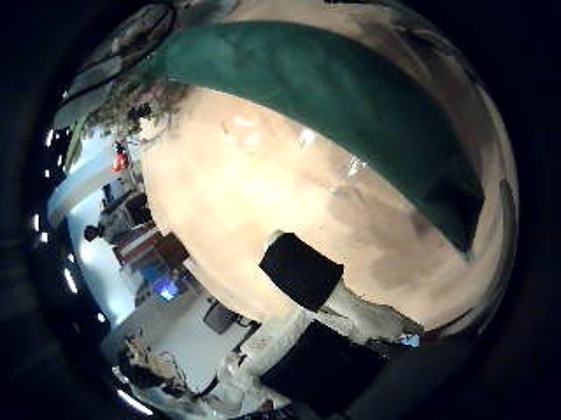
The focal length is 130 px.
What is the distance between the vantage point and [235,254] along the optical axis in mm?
198

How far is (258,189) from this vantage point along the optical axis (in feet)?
0.378

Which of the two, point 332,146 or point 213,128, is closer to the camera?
point 332,146

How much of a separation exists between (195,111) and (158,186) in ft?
0.951

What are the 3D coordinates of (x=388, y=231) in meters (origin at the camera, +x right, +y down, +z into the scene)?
(0.079, 0.018, 0.075)

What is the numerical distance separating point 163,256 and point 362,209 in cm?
51.4

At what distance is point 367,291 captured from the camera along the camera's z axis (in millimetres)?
107

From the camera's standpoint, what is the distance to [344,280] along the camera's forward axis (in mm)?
115

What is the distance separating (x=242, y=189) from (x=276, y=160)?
0.157 ft

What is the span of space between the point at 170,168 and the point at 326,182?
25.1cm

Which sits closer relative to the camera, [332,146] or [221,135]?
[332,146]

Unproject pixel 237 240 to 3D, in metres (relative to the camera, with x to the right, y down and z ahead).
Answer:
(-0.053, 0.046, 0.174)

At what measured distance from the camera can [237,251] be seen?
0.189 metres

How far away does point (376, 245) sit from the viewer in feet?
0.276

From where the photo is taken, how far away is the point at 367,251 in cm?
9.0

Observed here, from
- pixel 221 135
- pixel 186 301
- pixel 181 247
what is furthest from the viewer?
pixel 186 301

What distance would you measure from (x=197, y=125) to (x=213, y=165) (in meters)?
0.050

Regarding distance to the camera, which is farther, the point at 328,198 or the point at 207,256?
the point at 207,256

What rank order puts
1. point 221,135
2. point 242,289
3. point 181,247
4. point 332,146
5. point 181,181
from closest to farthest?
point 332,146 < point 221,135 < point 181,181 < point 242,289 < point 181,247

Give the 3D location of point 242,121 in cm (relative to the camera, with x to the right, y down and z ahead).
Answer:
(-2.7, -6.8, 9.1)

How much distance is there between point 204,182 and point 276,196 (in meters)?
0.103

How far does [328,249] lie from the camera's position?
4.23 inches

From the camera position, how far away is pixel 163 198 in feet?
0.950
